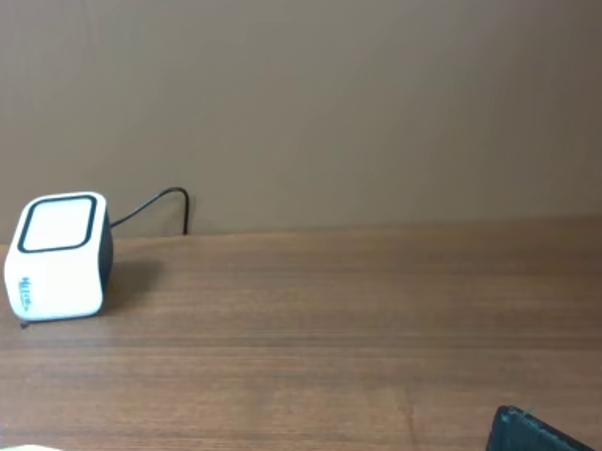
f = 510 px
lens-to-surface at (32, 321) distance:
460 mm.
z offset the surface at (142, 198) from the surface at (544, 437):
530 mm.
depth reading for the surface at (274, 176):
606 mm.
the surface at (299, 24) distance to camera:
540 mm.
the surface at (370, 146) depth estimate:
595 mm.
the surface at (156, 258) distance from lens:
573 mm.
